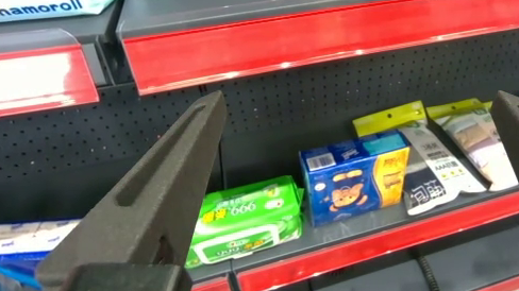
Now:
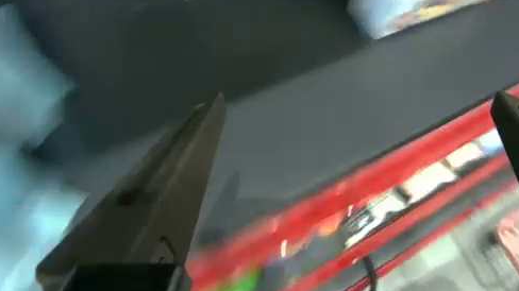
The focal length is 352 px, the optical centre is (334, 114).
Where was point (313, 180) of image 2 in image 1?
out of view
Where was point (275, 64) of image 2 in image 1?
out of view
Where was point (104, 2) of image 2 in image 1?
out of view
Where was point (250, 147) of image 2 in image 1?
out of view
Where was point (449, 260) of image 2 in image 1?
out of view
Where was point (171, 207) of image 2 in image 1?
on the gripper
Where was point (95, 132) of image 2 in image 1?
out of view
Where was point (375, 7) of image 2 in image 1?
out of view
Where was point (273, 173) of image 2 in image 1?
out of view
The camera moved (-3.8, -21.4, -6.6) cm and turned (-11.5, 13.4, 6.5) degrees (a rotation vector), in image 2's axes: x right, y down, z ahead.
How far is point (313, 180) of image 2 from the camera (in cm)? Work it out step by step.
In image 1: out of view, so can't triangulate
Depth ~ 32.0 cm
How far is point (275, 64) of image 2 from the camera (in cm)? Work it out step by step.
In image 1: out of view, so can't triangulate
Depth ~ 40.6 cm
